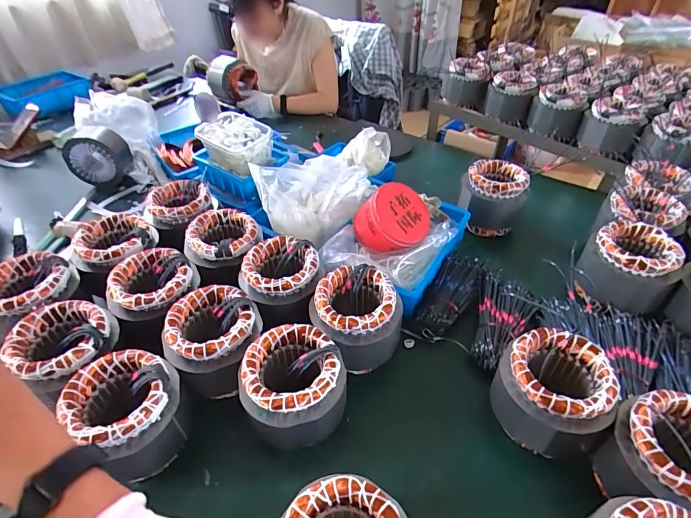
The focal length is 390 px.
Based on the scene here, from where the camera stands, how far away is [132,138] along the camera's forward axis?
1240mm

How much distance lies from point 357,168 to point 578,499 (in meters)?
0.679

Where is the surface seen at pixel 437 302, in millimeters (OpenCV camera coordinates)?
(173, 82, 736)

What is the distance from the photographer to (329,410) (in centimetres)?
52.8

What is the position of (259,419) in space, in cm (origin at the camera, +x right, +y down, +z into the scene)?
(-11.5, 21.4, 52.3)

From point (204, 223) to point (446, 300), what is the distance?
50.3cm

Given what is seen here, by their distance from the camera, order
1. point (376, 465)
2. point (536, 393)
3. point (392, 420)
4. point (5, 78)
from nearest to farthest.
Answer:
1. point (536, 393)
2. point (376, 465)
3. point (392, 420)
4. point (5, 78)

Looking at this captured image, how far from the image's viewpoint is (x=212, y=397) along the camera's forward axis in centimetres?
63.1

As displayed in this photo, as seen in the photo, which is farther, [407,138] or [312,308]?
[407,138]

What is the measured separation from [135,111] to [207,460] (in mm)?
1123

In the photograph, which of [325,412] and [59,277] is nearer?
[325,412]

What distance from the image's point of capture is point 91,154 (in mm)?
1085

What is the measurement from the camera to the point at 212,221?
802 mm

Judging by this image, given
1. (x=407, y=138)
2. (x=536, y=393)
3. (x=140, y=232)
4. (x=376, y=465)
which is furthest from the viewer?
(x=407, y=138)

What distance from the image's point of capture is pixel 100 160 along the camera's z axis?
43.20 inches

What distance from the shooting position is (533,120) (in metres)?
1.257

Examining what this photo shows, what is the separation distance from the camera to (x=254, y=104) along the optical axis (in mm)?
1454

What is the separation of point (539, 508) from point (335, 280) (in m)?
0.429

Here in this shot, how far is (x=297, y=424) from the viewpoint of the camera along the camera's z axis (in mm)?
520

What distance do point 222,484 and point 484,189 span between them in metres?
0.752

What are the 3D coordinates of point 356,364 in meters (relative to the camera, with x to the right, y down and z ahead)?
(0.018, 0.170, 0.633)

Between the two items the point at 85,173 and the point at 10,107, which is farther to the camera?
the point at 10,107

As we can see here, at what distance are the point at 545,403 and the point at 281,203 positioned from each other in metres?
0.573
